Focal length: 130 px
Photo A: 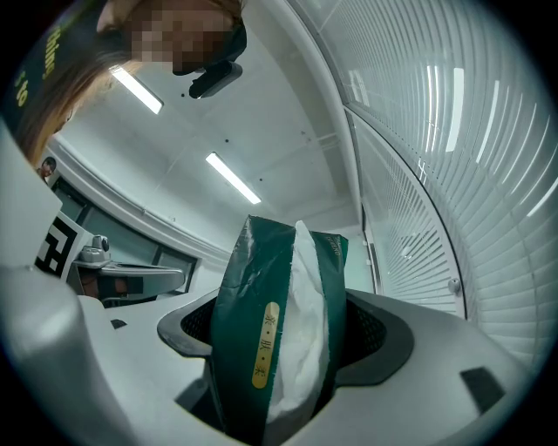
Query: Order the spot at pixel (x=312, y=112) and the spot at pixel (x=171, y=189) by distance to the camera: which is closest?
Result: spot at pixel (x=312, y=112)
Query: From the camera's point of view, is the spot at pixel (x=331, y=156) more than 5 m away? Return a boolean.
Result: false
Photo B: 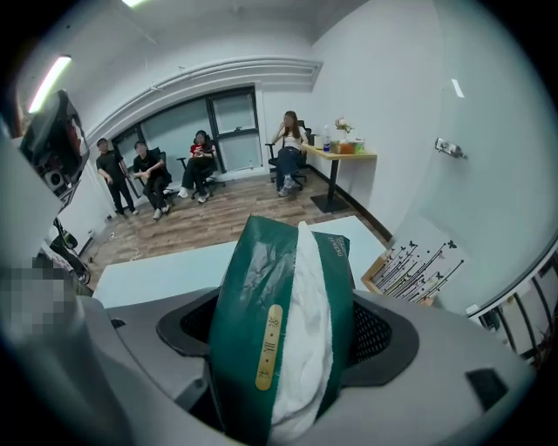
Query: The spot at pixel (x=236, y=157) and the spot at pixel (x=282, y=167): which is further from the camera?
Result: spot at pixel (x=236, y=157)
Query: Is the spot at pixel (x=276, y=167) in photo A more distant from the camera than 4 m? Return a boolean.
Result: false
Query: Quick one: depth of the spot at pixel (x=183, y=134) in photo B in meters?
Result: 2.05
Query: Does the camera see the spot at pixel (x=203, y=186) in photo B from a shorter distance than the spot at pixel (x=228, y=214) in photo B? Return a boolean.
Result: false
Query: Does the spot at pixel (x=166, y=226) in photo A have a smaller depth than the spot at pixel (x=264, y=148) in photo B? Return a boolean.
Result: true
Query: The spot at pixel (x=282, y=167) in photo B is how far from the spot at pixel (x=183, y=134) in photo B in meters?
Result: 2.23
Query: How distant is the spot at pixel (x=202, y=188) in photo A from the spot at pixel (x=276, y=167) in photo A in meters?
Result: 1.91
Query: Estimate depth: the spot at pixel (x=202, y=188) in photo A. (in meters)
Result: 2.94
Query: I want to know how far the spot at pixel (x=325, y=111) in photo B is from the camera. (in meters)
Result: 1.75
